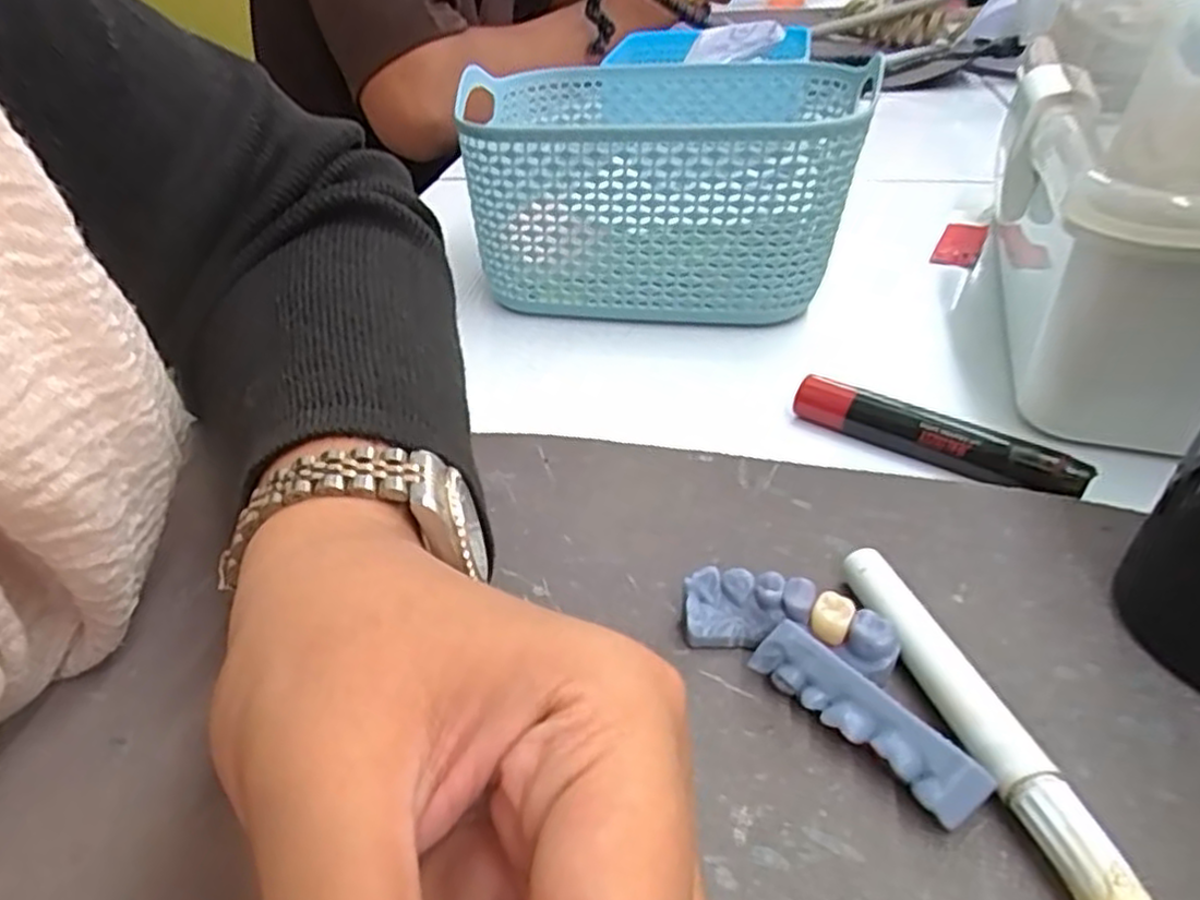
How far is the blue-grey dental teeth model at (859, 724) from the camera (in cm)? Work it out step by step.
Edges: (767, 635), (977, 810)
True span across the view ~ 6.0 cm
Span in the image = sqrt((977 - 767)**2 + (810 - 635)**2) = 273 px
Focal length ~ 780 px
Distance = focal length * true span / span in the image = 780 * 6.0 / 273 = 17.1 cm
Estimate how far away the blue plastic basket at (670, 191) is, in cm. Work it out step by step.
Edges: (457, 137), (871, 123)
True span across the view ~ 19.1 cm
Span in the image = sqrt((871 - 457)**2 + (137 - 123)**2) = 414 px
Distance = focal length * true span / span in the image = 780 * 19.1 / 414 = 36.0 cm
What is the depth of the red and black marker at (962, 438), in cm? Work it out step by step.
Edges: (795, 395), (1087, 487)
True span across the view ~ 9.9 cm
Span in the image = sqrt((1087 - 795)**2 + (487 - 395)**2) = 306 px
Distance = focal length * true span / span in the image = 780 * 9.9 / 306 = 25.2 cm
